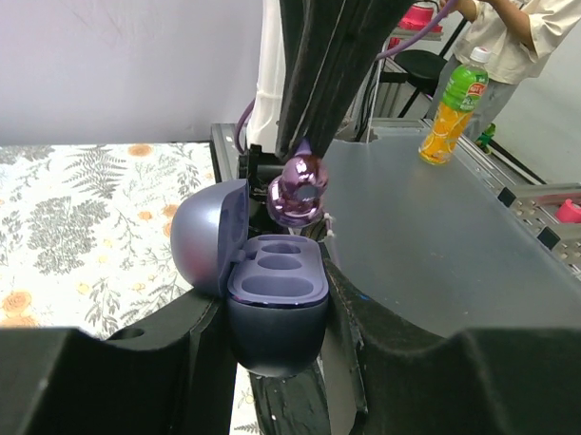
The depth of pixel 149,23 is 58.9 centimeters.
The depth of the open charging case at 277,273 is 10.3 centimeters.
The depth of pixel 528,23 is 114.3 centimeters.
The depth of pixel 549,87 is 207.0 centimeters.
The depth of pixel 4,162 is 57.9 centimeters.
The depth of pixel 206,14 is 60.4 centimeters.
